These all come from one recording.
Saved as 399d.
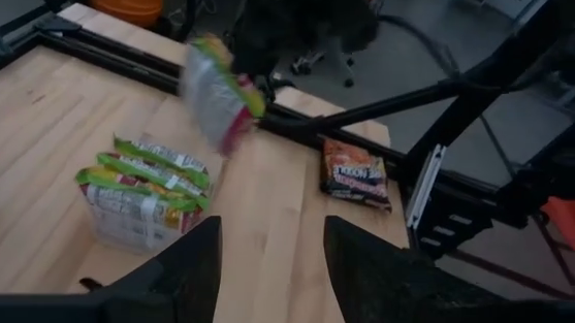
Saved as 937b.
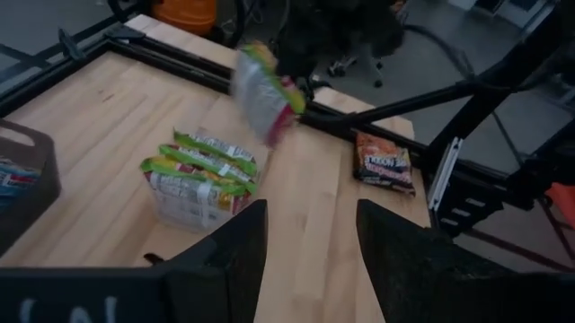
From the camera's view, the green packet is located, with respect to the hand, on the left.
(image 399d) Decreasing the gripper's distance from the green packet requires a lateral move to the left.
